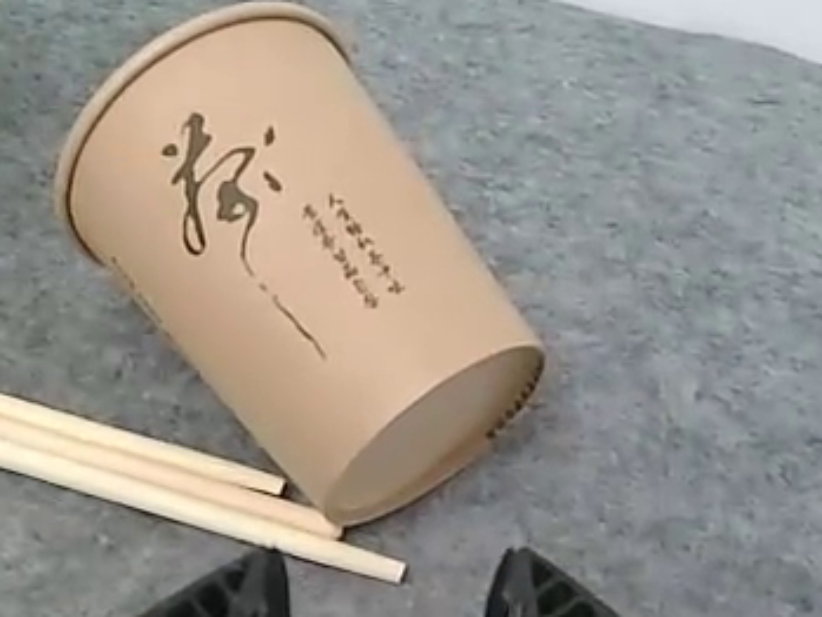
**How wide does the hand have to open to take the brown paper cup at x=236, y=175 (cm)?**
roughly 5.8 centimeters

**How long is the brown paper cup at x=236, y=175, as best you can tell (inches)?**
roughly 4.1 inches

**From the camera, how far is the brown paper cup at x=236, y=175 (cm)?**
roughly 19.5 centimeters

